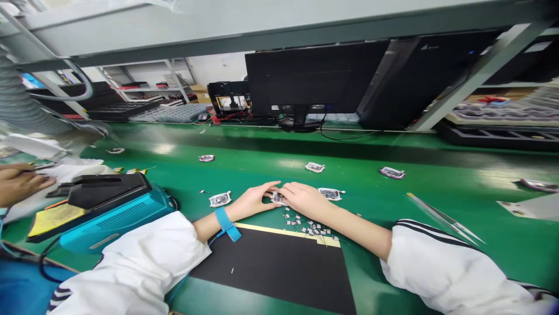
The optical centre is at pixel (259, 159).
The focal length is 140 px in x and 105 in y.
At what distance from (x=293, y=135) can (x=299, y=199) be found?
494 millimetres

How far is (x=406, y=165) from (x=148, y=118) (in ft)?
4.24

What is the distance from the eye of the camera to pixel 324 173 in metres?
0.40

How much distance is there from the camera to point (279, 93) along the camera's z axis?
1.813 feet

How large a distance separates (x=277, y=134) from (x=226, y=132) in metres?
0.38

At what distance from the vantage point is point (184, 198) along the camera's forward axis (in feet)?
1.14

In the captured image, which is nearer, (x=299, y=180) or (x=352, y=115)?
(x=299, y=180)

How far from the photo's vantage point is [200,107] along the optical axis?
0.90 metres

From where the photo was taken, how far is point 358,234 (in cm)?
21.5

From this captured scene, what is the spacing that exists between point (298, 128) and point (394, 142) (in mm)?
411

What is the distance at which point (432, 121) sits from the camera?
1.662 feet

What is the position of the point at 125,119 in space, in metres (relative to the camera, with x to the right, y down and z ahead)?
(-0.865, -0.345, 0.871)

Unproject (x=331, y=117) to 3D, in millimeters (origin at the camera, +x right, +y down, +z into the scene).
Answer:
(349, -276, 662)

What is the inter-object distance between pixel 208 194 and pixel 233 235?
0.478 feet

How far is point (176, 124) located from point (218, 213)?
80.5 centimetres

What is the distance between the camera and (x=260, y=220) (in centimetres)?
28.7

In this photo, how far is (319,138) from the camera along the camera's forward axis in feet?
2.06

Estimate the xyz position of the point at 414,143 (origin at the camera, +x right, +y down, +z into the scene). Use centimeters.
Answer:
(64.9, -9.4, 56.8)

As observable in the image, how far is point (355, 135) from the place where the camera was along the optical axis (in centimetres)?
57.2

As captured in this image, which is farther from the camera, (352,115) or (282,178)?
(352,115)
